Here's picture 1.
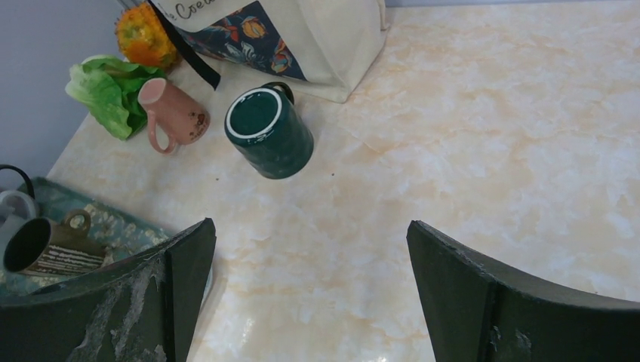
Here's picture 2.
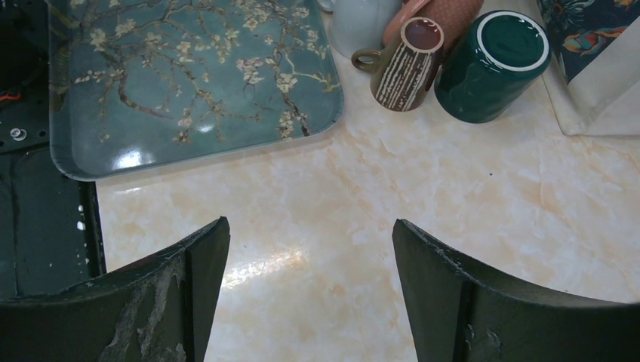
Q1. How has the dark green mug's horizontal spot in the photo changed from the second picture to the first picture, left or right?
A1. Left.

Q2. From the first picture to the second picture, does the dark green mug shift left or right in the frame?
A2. Right.

